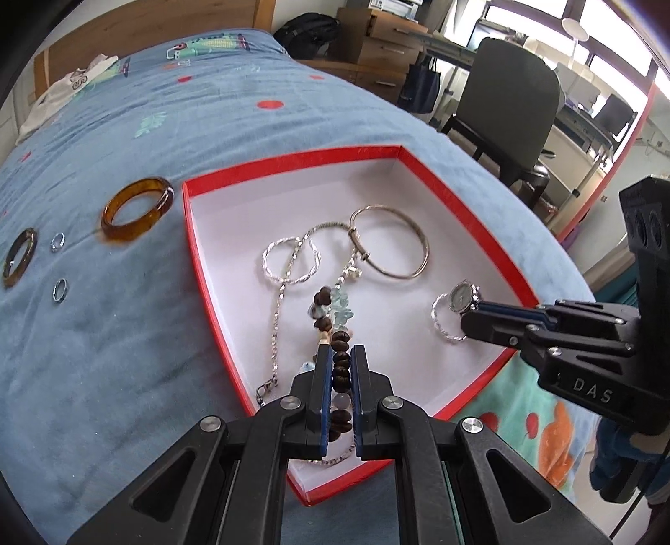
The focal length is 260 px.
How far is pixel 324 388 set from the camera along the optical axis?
87mm

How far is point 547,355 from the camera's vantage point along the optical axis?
8.1 centimetres

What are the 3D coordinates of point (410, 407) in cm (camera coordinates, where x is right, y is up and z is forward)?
(2.3, -3.9, 7.5)

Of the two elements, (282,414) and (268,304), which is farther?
(268,304)

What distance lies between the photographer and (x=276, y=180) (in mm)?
192

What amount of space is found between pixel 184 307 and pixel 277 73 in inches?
25.49

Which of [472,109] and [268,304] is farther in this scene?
[472,109]

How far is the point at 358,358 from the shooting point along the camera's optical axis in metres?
0.106

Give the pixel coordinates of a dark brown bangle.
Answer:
(19, 256)

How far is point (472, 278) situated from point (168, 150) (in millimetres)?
351

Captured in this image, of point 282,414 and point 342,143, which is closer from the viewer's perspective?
point 282,414

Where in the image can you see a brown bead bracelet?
[340, 365]

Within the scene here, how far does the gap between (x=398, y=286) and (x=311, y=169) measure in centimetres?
12.0

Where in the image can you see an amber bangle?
(138,208)

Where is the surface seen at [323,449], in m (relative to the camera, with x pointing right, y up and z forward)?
(-0.005, -0.049, 0.066)

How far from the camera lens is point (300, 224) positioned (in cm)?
19.3

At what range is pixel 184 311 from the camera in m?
0.132

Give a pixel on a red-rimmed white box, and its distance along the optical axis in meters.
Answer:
(191, 235), 0.129 meters

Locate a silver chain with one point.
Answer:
[277,331]

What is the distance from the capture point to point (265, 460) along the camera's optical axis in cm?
5.3

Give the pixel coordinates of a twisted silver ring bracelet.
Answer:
[289,260]

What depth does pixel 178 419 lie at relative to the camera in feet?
0.338
